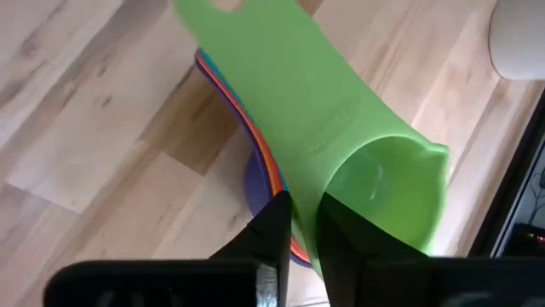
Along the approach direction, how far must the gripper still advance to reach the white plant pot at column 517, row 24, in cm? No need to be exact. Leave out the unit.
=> 20
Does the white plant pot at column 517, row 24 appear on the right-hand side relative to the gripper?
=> yes
